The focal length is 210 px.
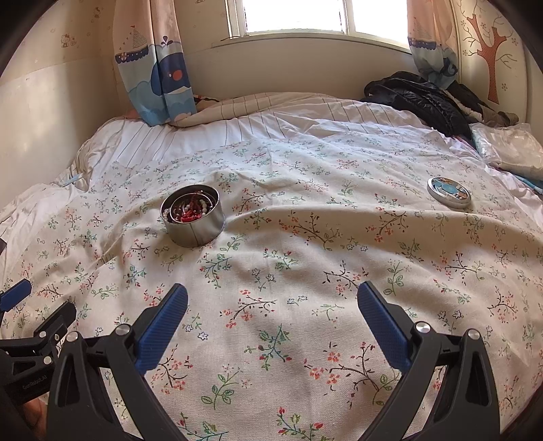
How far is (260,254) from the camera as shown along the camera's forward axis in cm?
26.4

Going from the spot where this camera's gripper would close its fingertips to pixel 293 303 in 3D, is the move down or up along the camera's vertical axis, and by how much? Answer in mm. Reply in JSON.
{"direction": "down", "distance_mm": 38}

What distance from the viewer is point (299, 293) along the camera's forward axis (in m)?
0.215

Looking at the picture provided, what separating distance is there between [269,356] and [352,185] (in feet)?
0.941

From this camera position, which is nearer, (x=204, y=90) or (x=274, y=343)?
(x=274, y=343)

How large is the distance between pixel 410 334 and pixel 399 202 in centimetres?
28.2

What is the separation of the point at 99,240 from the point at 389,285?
50.7 cm

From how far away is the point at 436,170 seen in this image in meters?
0.372

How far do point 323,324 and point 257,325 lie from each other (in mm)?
61

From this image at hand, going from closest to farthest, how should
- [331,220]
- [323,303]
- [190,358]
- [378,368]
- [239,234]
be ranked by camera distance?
[378,368]
[190,358]
[323,303]
[331,220]
[239,234]

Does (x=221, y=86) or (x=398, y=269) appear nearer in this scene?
(x=398, y=269)

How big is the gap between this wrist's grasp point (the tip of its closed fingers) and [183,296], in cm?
5.6

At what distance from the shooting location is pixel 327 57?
2.671 ft

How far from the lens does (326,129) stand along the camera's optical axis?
1.942 feet

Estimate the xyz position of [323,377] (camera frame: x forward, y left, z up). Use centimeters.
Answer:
(12.7, -3.9, -11.5)

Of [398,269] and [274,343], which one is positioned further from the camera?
[398,269]

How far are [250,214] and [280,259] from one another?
0.090m

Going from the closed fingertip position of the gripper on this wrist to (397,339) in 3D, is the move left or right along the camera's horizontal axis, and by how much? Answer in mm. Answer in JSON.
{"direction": "right", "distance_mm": 49}

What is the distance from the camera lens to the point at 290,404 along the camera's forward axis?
117 millimetres

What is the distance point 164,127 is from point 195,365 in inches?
38.55

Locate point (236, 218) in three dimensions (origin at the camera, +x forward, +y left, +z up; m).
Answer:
(0.319, 0.056, 0.015)

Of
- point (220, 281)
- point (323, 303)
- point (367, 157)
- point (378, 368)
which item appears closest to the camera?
point (378, 368)

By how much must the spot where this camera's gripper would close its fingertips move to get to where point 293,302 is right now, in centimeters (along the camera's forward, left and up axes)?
(6.8, -2.0, -3.8)

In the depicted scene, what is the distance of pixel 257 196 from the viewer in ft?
1.098

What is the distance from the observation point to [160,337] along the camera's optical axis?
2.88 inches

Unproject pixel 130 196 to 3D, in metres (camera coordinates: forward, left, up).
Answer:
(0.441, 0.366, 0.081)

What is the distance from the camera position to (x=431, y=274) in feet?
0.610
